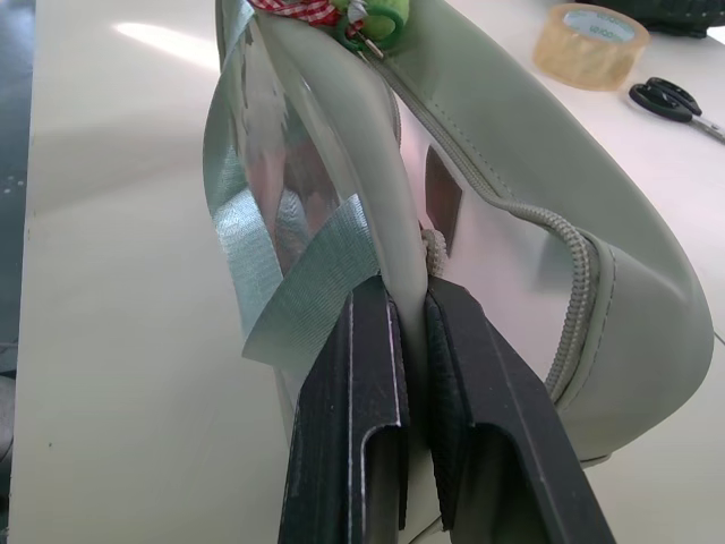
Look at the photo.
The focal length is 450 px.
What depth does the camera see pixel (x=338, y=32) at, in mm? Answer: Roughly 144 mm
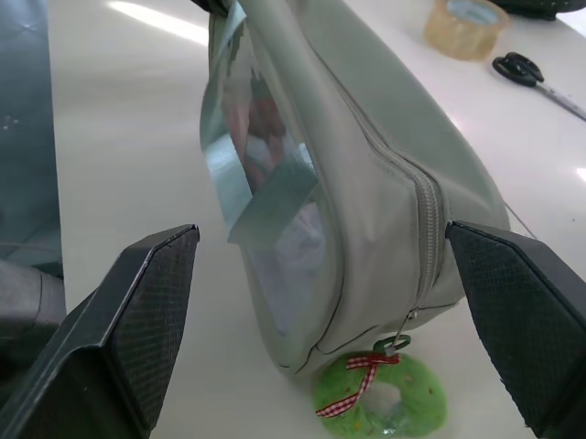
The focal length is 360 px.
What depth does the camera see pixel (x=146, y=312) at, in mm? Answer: Roughly 66 mm
